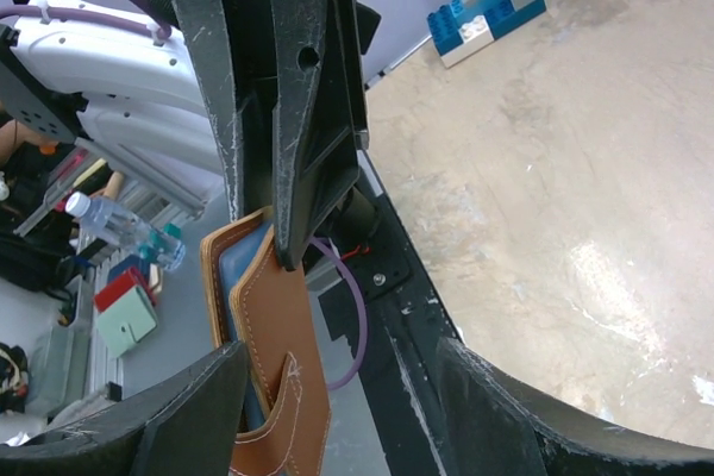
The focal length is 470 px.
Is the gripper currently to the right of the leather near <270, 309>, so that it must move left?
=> Yes.
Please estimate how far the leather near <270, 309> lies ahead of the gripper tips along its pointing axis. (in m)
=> 0.017 m ahead.
